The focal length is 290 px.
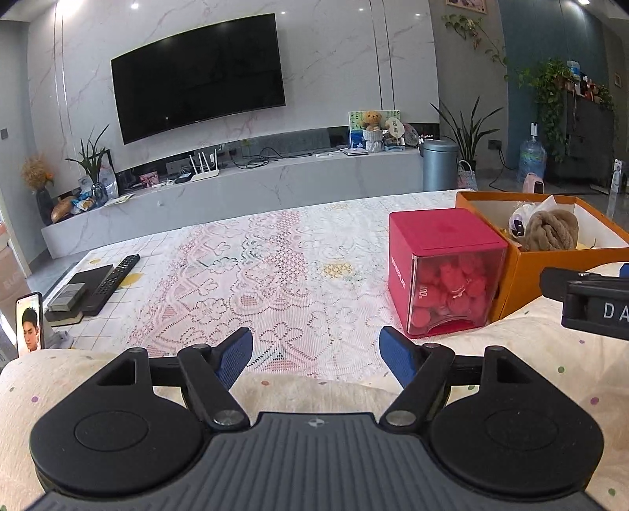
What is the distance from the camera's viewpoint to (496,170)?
2.31 meters

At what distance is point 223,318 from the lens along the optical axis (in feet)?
1.39

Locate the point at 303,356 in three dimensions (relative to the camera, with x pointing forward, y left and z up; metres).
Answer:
(0.346, 0.012, -0.109)

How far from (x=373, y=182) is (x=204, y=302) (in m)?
1.75

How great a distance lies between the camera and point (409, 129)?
2.01m

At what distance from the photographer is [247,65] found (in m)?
1.60

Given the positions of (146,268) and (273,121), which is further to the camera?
(273,121)

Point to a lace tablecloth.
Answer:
(251,275)

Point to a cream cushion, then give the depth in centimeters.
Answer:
[298,387], 19.8 centimeters

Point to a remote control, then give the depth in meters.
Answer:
(114, 277), 0.557 meters

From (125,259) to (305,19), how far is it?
1988mm

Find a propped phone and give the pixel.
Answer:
(30, 324)

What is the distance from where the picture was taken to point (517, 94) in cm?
189.5

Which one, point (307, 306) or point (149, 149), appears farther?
point (149, 149)

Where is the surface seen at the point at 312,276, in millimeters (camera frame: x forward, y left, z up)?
(495, 2, -16)

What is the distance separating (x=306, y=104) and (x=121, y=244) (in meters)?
1.67

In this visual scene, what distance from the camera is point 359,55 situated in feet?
5.64

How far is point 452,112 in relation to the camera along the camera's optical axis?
78.91 inches

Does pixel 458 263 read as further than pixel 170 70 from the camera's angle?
No

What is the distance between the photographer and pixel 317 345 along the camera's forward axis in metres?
0.36

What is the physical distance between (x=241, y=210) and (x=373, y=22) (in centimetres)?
173.7
